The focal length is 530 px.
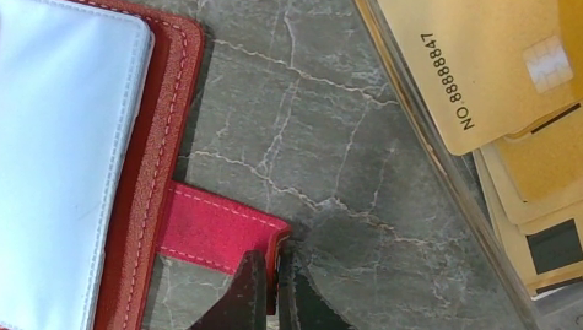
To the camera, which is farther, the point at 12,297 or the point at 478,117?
the point at 12,297

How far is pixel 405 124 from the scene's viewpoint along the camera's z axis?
0.14 meters

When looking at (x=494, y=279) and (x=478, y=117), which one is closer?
(x=478, y=117)

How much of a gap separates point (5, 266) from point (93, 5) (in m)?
0.08

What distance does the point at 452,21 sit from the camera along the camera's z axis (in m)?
0.12

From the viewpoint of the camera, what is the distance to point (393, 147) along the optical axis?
14.5cm

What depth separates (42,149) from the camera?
5.45 inches

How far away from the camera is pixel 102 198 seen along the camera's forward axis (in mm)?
138

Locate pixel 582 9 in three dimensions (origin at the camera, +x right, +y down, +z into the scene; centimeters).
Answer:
(6.4, -3.4, 12.0)

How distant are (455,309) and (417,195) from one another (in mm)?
36

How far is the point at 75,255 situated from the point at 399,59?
101 millimetres

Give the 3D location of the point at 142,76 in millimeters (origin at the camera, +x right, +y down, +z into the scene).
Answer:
(-37, -22, 134)

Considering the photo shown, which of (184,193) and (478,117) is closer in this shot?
(478,117)

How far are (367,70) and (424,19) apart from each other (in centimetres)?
2.3

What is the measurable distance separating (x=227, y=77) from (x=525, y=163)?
7.9cm

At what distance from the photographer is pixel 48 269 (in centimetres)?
14.2

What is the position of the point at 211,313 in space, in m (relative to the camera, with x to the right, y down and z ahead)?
(-0.015, 0.028, 0.096)

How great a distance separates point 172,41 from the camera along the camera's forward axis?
0.14 m

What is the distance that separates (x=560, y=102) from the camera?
12.4 cm

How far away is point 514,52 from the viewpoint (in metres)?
0.12
